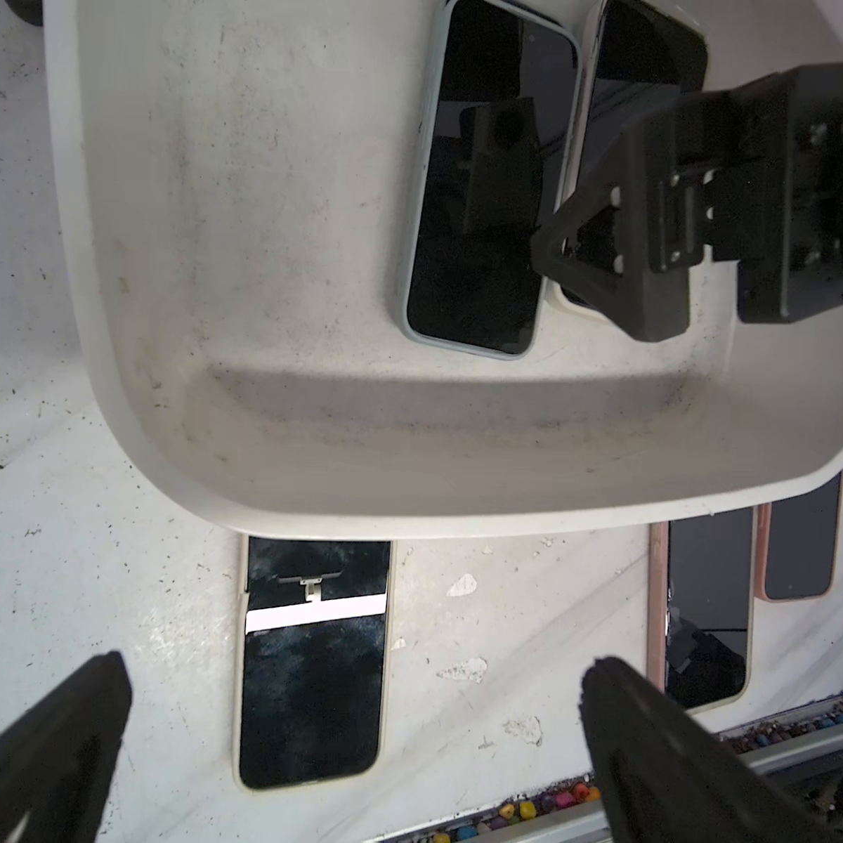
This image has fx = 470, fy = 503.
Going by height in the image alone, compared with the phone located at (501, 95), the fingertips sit lower.
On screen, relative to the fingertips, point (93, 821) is lower.
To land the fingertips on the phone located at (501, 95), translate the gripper 0.07 m to the right, 0.12 m up and 0.21 m forward.
